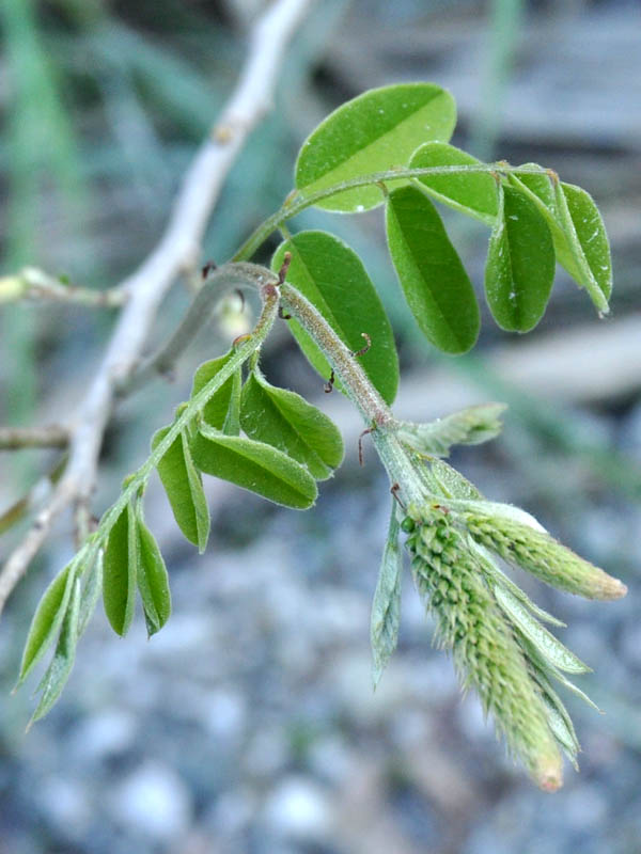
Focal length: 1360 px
How wide is the small stone at pixel (153,803) where the fingers would close on it?
2.0 centimeters
Longest side of the green leaflet at pixel (387,601) — how long?
[a] 2.0 centimeters
[b] 3.0 centimeters
[a]
i need the depth for the green plant branch at pixel (399,173)
[a] 16.3 centimeters
[b] 9.3 centimeters
[a]
What is the length of the green flower bud cluster at pixel (481,638) at its widest or tallest, whichever is longer?
[a] 2.2 centimeters
[b] 4.8 centimeters
[c] 3.2 centimeters
[d] 1.4 centimeters
[c]
